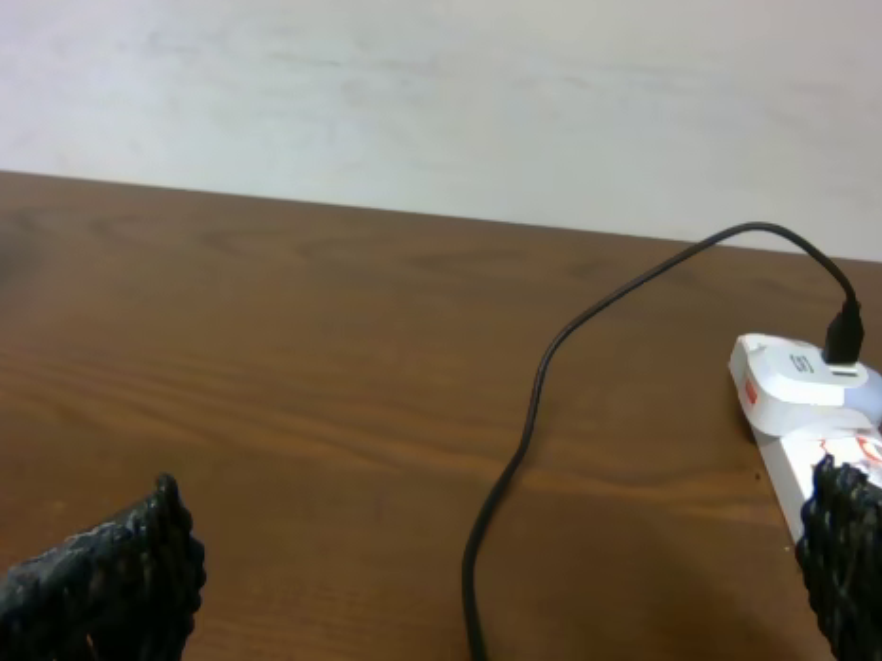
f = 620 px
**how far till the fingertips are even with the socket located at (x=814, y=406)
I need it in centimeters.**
19.7 centimeters from the fingertips.

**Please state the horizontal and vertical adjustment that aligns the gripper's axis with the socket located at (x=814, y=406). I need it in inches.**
Move 6.6 inches to the right and 4.0 inches down.

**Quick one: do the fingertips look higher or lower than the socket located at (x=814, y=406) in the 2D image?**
The fingertips are lower in the 2D image.

